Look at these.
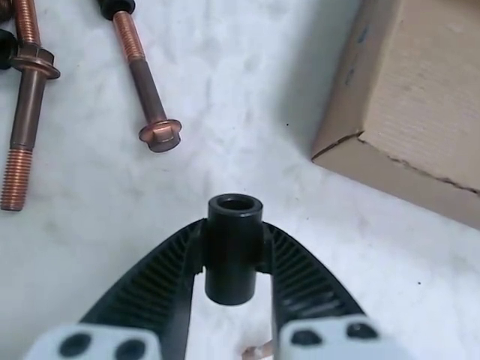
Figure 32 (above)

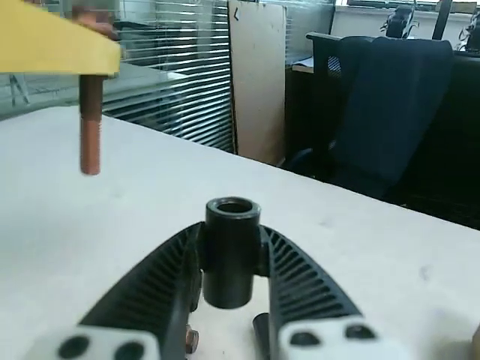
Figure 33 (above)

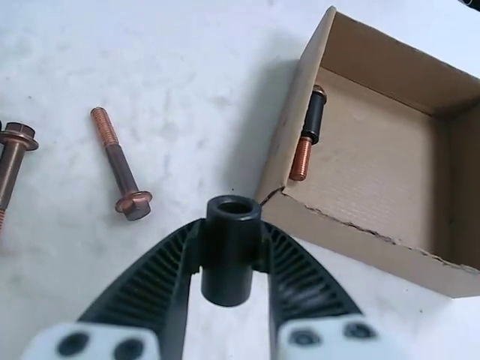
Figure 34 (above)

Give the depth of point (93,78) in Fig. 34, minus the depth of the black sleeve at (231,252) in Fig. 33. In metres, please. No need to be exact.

0.12 meters

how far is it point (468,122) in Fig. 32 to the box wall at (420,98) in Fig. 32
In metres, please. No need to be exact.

0.03 meters

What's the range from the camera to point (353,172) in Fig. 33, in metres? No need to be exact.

0.53 meters

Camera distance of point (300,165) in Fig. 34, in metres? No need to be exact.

0.23 meters

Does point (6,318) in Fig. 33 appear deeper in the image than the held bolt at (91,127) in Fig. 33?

yes

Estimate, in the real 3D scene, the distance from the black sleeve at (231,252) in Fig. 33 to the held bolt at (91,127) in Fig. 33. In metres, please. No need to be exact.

0.09 meters

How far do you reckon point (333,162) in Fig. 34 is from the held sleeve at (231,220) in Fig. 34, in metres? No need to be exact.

0.16 meters

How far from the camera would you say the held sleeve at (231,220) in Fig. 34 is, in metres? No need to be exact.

0.11 meters

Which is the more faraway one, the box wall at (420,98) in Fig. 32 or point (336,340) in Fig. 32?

the box wall at (420,98) in Fig. 32

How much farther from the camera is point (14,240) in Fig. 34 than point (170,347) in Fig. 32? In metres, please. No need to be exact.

0.10 meters

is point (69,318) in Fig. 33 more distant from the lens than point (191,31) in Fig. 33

no

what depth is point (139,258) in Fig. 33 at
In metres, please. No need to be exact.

0.34 meters

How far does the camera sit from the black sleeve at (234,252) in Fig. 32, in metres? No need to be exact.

0.12 meters

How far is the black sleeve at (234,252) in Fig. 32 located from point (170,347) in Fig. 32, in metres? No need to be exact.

0.05 meters

